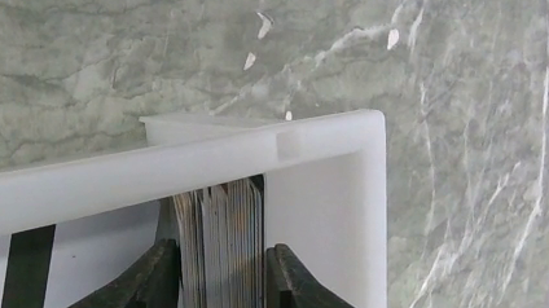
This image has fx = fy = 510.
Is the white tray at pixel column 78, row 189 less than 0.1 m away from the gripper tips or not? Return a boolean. true
